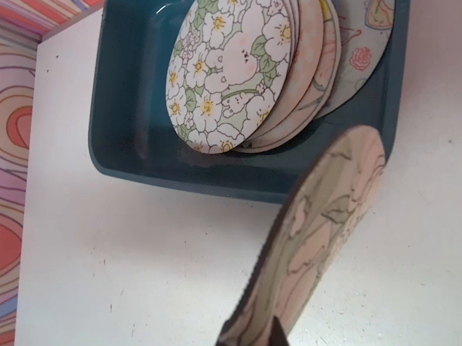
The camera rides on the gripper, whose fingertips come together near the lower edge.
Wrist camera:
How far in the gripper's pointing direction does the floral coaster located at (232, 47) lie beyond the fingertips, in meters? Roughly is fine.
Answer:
about 0.26 m
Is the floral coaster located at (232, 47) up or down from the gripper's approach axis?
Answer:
up
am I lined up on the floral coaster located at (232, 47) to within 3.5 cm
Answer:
no
